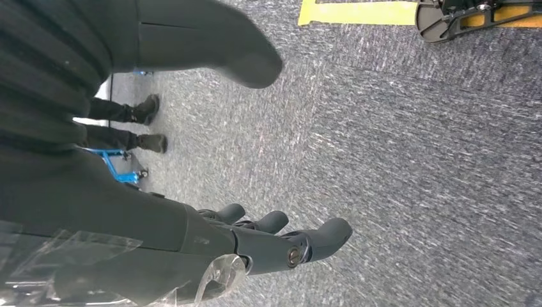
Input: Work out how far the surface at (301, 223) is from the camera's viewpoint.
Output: 72.0 cm
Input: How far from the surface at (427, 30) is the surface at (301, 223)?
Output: 50.5 cm
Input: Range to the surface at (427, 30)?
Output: 49.6 cm
